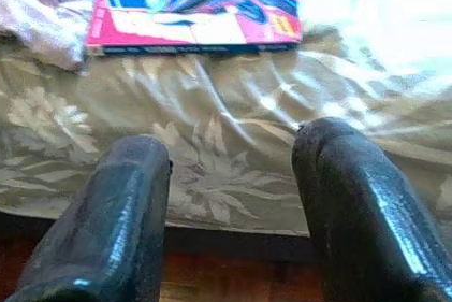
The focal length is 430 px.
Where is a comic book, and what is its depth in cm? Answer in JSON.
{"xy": [197, 3], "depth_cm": 43.4}
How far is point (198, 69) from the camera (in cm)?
41.7
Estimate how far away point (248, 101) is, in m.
0.412
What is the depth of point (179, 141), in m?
0.432
